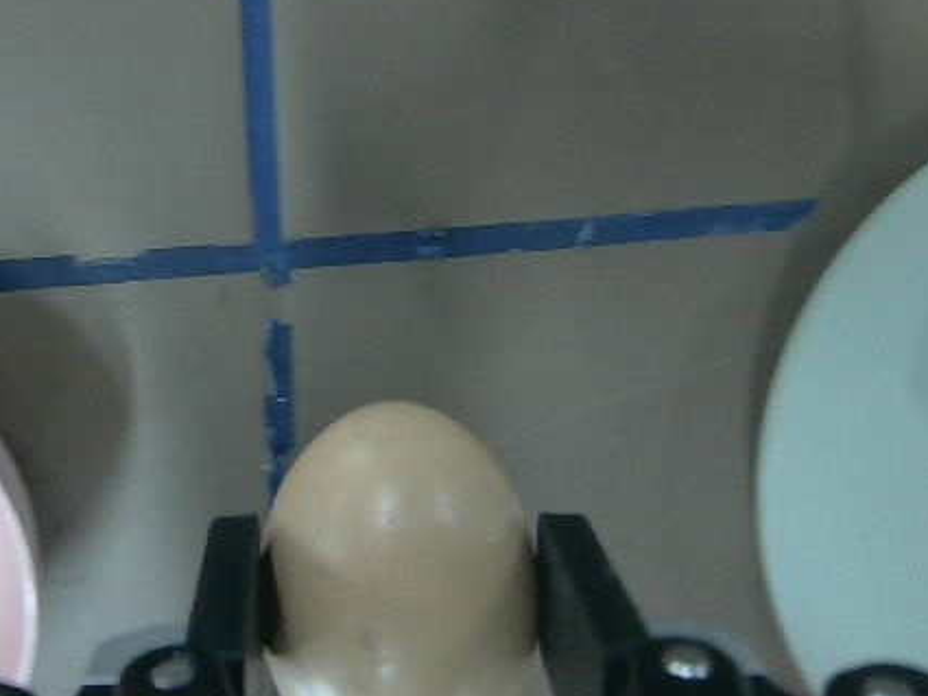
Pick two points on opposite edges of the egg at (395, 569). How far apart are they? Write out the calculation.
Real size ≈ 3.9 cm
Edges: (274, 569), (533, 569)
Apparent size = 533 - 274 = 259 px
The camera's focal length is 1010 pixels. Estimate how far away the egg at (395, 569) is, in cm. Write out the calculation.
Depth = focal length * real size / apparent size = 1010 * 3.9 / 259 = 15.2 cm
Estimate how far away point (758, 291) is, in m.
0.344
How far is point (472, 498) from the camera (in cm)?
15.2
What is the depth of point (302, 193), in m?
0.330
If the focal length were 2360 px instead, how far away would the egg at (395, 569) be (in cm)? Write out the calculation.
Depth = focal length * real size / apparent size = 2360 * 3.9 / 259 = 35.5 cm
